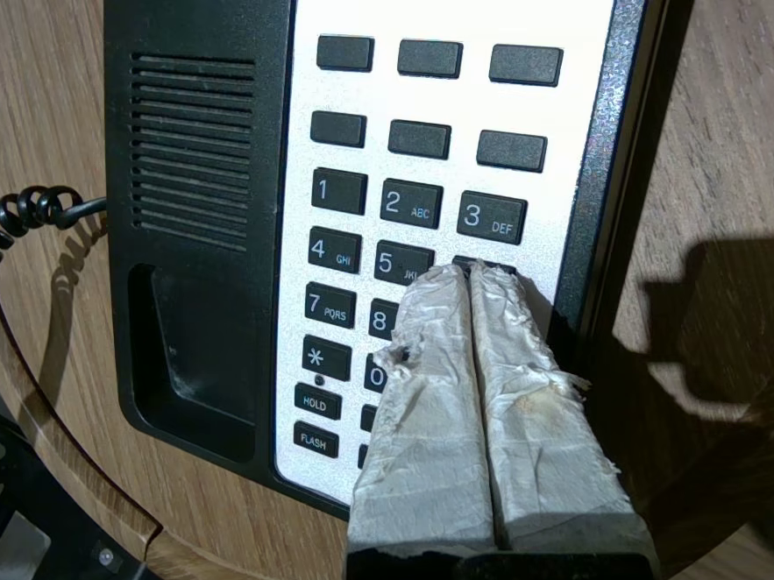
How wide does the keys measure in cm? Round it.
1
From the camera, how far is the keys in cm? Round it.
14
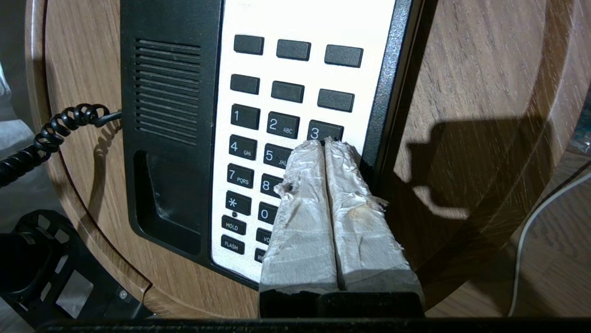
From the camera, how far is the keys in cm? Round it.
14
